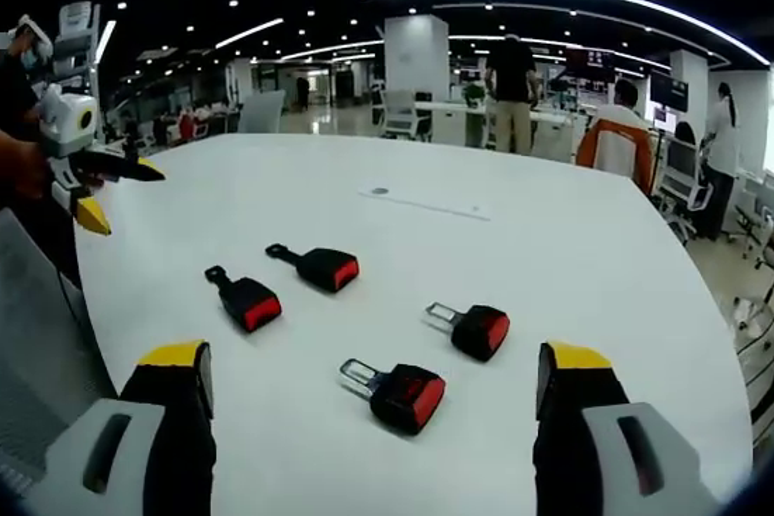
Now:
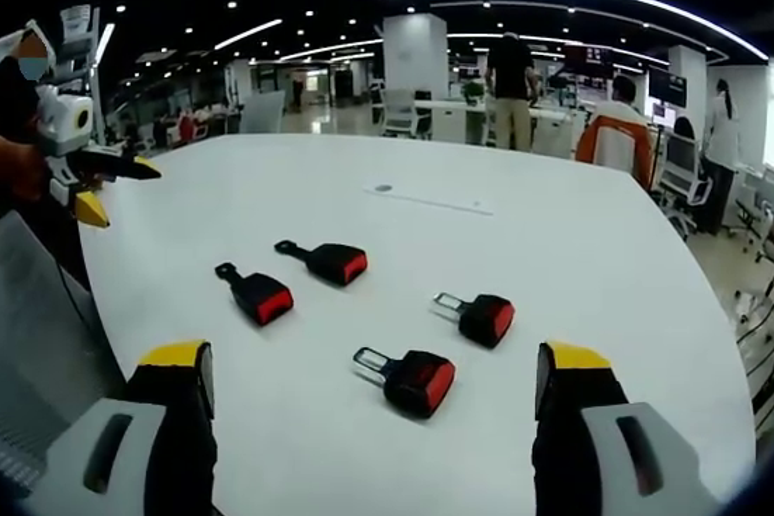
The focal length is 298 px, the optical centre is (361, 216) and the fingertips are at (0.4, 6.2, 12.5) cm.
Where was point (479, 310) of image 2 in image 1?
[473, 321]
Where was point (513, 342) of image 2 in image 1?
[507, 355]
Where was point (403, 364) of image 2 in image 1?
[391, 378]
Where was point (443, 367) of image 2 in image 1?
[432, 383]
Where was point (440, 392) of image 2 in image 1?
[428, 410]
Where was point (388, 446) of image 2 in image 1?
[376, 461]
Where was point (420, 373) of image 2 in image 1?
[408, 388]
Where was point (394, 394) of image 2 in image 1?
[381, 409]
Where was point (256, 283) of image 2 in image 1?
[244, 288]
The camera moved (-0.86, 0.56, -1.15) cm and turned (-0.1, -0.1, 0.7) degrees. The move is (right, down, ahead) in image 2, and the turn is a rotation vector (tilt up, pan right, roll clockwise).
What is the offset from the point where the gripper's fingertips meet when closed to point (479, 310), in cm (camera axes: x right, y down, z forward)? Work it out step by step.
Match in image 1: (473, 321)
Lens distortion: small
Corrected for the turn = (473, 321) rotated by (0.1, 0.1, -0.7) degrees = (475, 319)
Shift in y = 319 - 310 = 9 px, too small to triangulate
Estimated depth ≈ 27.2 cm
Right of the camera ≈ 11.8 cm
Down from the camera ≈ 9.4 cm
Offset = (right, down, depth) - fingertips = (11.8, 9.4, 27.2) - (0.4, 6.2, 12.5) = (11.4, 3.2, 14.7) cm
Between the fingers? no
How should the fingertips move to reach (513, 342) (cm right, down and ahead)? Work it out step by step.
Match in image 1: (507, 355)
Lens distortion: too large to triangulate
Estimated depth ≈ 25.6 cm
Right of the camera ≈ 15.5 cm
Down from the camera ≈ 12.8 cm
Offset = (right, down, depth) - fingertips = (15.5, 12.8, 25.6) - (0.4, 6.2, 12.5) = (15.1, 6.6, 13.1) cm
Between the fingers? no
